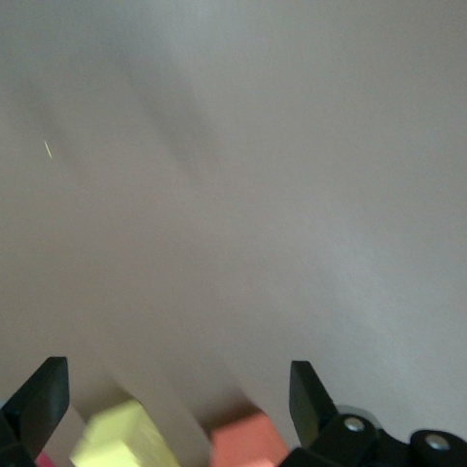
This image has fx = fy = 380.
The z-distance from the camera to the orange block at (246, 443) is 36.5cm.
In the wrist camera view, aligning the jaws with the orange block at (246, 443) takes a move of 5.2cm to the right and 15.5cm down.
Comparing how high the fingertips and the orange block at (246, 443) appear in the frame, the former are higher.
